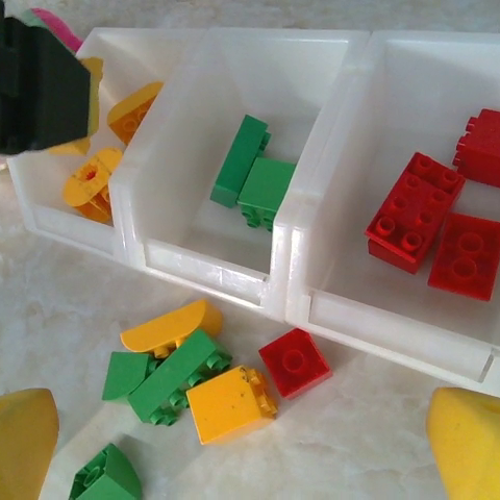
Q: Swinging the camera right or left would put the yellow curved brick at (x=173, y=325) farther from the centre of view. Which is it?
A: right
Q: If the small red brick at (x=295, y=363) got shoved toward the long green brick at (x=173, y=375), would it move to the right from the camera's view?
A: no
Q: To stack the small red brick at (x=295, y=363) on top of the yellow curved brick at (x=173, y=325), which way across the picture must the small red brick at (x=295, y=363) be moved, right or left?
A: left
